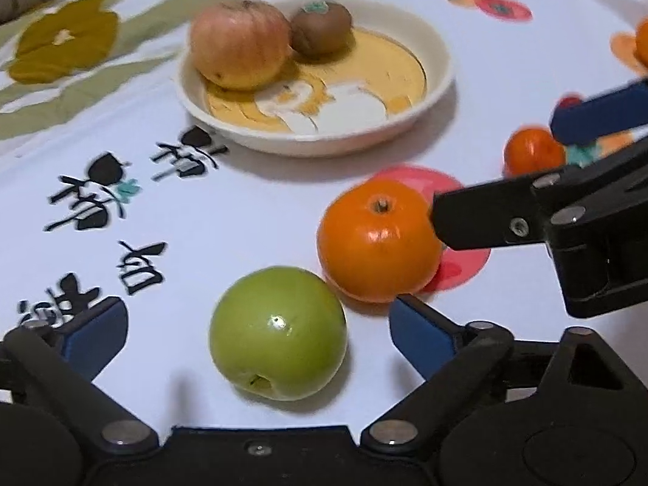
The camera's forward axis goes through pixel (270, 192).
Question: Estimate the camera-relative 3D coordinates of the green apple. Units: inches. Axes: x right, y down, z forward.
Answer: (0.3, 1.9, 6.1)

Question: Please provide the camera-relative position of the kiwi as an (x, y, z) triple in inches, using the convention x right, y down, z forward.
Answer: (1.9, -5.1, 12.5)

